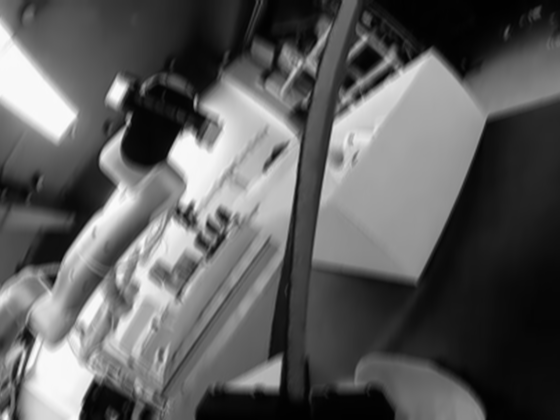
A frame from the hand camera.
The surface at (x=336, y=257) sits 0.42 meters from the camera.
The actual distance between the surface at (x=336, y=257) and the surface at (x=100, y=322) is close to 1.65 meters.
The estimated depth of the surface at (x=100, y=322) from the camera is 1.42 meters.
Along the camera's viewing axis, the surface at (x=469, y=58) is 2.72 meters out.
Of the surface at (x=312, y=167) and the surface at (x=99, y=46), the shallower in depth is the surface at (x=312, y=167).
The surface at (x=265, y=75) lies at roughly 4.79 meters from the camera.
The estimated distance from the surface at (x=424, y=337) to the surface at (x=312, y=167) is 0.23 meters.
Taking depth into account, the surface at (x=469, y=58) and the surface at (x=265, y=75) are 3.31 meters apart.
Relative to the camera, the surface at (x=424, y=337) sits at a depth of 0.23 meters.
